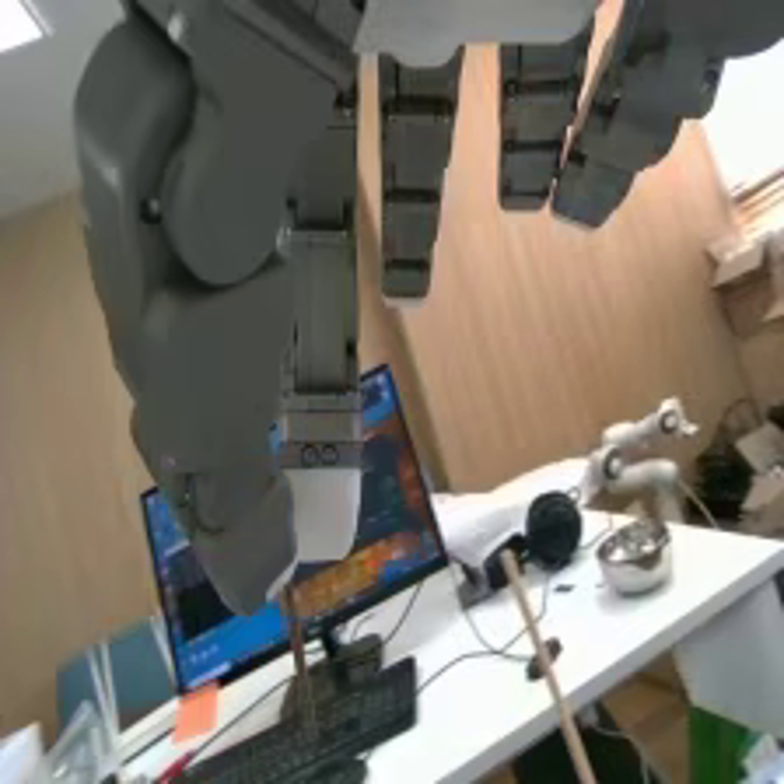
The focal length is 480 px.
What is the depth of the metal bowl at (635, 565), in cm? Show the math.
Physical size: about 9.9 cm
Edges: (635, 523), (635, 593)
Apparent size = 593 - 523 = 70 px
Distance from the camera = focal length * physical size / apparent size = 480 * 9.9 / 70 = 67.9 cm
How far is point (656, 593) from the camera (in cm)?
67.0
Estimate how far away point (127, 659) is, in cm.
215.3
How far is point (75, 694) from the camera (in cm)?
213.9
